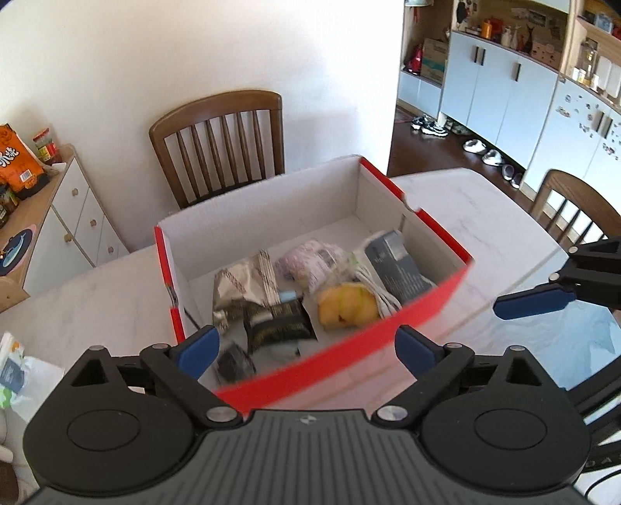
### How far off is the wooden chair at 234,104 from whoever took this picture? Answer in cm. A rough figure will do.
84 cm

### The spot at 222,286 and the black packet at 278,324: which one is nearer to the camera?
the black packet at 278,324

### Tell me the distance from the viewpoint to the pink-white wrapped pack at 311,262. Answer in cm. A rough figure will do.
32 cm

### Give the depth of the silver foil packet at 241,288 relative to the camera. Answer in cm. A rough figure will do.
31 cm

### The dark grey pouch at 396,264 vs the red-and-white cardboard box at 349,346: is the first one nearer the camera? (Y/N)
N

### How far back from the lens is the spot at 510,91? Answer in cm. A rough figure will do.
144 cm

